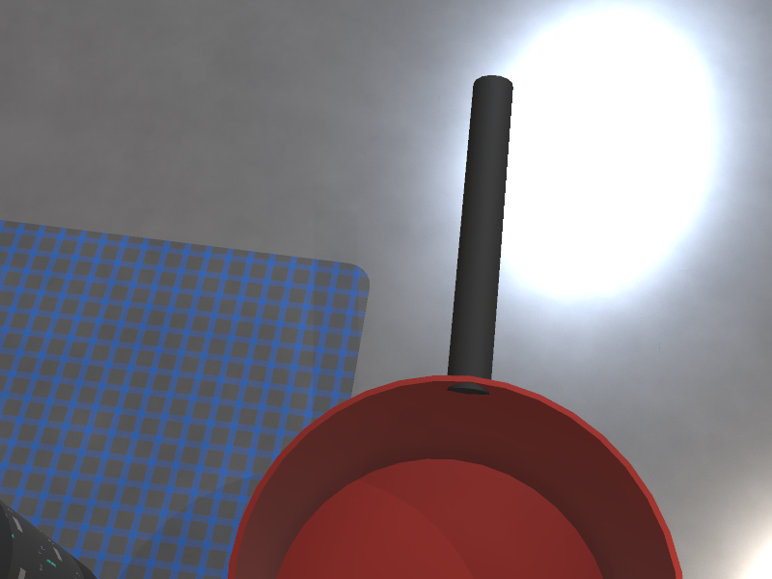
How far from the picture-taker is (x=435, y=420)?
1.641ft

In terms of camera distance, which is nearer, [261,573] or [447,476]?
[261,573]

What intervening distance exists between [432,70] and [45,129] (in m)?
0.28

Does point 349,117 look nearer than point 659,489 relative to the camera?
No

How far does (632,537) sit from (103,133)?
0.45 m

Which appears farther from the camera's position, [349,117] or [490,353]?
[349,117]

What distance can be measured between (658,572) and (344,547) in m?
0.18

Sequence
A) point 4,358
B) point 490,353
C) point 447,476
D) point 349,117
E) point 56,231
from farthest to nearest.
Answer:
point 349,117
point 56,231
point 4,358
point 447,476
point 490,353

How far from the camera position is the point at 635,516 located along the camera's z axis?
17.70 inches

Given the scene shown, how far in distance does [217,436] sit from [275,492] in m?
0.12

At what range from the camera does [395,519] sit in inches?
21.09

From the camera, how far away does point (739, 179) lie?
2.144ft

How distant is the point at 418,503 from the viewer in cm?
54.0

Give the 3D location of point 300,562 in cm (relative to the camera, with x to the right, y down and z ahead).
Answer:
(-4.7, 15.2, 52.4)

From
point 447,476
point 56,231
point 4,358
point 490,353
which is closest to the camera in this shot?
point 490,353

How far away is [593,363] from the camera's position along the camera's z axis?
588 mm

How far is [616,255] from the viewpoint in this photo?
62.4 centimetres

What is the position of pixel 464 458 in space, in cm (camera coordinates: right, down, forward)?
(4.6, 9.8, 54.8)

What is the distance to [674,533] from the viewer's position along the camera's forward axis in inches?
21.18

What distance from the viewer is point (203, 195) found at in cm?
64.6

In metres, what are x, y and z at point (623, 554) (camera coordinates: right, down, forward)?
(0.121, 0.135, 0.479)

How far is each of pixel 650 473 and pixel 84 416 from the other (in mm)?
339

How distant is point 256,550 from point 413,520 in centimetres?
11.3
